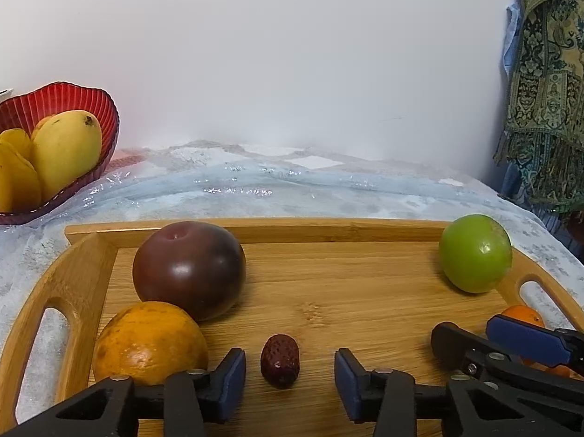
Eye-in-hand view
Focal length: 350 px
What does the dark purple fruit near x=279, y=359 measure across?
1.9 cm or so.
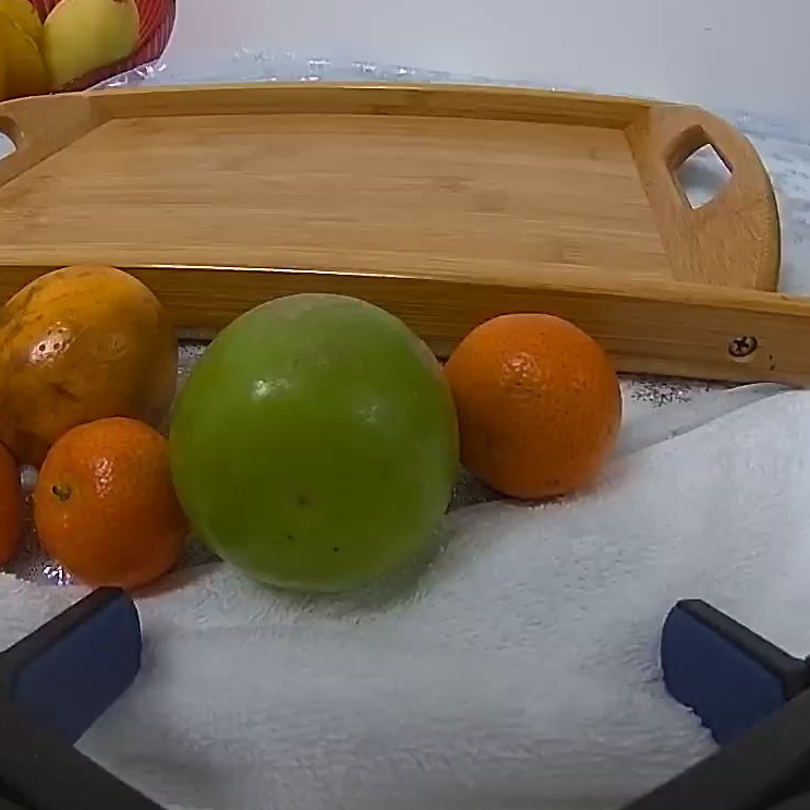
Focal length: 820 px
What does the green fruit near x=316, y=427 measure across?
5.4 cm or so.
